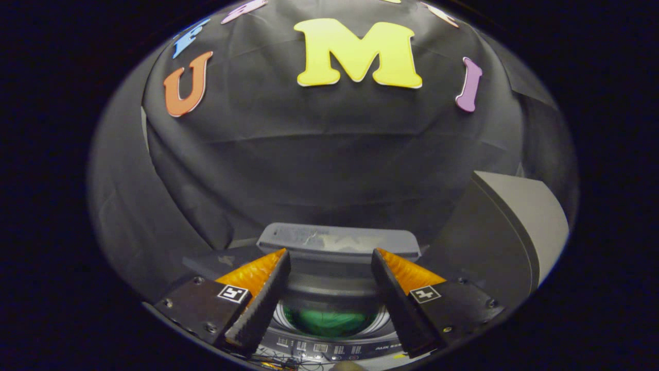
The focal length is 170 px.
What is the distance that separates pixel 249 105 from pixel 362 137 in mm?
374

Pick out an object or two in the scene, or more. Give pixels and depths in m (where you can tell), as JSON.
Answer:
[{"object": "top-loading washing machine", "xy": [337, 242], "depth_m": 0.292}, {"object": "control panel", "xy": [324, 349]}]

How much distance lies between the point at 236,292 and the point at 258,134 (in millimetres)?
521

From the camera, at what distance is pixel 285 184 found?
2.009 ft

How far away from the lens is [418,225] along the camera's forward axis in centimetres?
80.1

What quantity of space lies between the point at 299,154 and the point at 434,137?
47.4 cm

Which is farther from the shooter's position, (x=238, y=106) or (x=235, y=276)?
(x=238, y=106)

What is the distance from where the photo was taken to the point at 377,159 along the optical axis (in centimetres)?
54.1

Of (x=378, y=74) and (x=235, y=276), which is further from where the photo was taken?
(x=378, y=74)

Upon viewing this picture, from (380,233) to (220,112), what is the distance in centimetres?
62.4

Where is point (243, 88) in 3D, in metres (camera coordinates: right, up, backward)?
(-0.280, 0.347, -0.361)

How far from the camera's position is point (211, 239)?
0.77 metres

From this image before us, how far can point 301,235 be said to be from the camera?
30.6cm

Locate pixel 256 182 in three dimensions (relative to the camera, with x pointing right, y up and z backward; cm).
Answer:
(-30.5, 2.1, -60.3)

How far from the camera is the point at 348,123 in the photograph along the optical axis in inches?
17.95

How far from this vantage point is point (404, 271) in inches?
4.02

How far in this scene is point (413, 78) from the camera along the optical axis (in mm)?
337

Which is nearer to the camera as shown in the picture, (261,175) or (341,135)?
(341,135)
